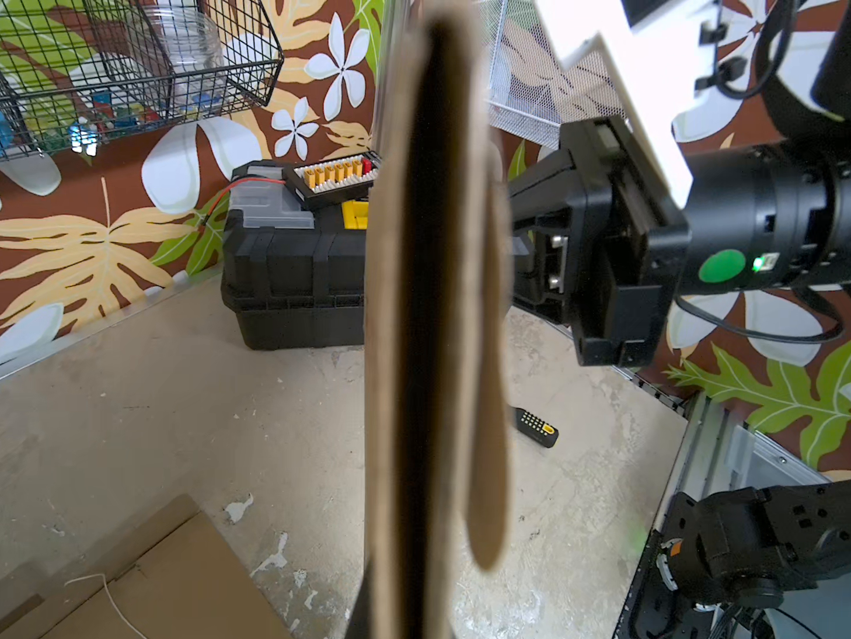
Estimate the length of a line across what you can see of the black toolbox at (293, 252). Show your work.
True size ≈ 19.1 cm
Endpoints: (291, 348), (295, 198)
Apparent size = √((295 - 291)² + (348 - 198)²) = 150 px
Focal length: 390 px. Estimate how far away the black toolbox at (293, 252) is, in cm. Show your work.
Distance from the camera = focal length · true size / apparent size = 390 · 19.1 / 150 = 49.7 cm
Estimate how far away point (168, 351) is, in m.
0.545
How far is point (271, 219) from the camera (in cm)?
46.0
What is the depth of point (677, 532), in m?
0.483
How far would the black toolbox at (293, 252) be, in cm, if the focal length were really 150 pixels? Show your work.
Distance from the camera = focal length · true size / apparent size = 150 · 19.1 / 150 = 19.1 cm
